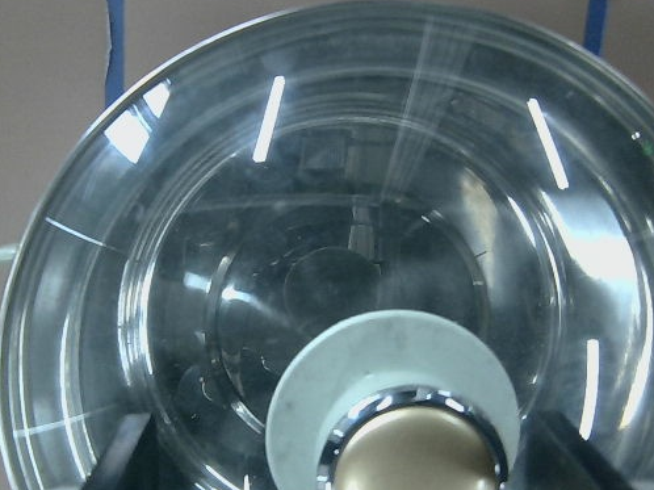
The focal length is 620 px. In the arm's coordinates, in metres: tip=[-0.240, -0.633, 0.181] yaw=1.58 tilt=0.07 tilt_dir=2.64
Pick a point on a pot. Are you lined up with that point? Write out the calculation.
Pot: at (420, 272)
Where the gripper would land: (340, 432)
Gap right in the image ~ 0.050 m
Gap up in the image ~ 0.024 m
Image right, in the arm's axes = (cos(yaw), sin(yaw)) = (cos(1.58), sin(1.58)) = (-0.009, 1.000)
Image up, in the arm's axes = (-sin(yaw), cos(yaw)) = (-1.000, -0.009)
Move = gap right * image right + gap up * image up = 0.050 * (-0.009, 1.000) + 0.024 * (-1.000, -0.009) = (-0.024, 0.050) m
Target = tip + move = (-0.240, -0.633) + (-0.024, 0.050) = (-0.264, -0.583) m
Length of the move = sqrt((-0.024)**2 + 0.050**2) = 0.055 m
Lined up (within 0.02 m)? 0.055 >= 0.02, so no
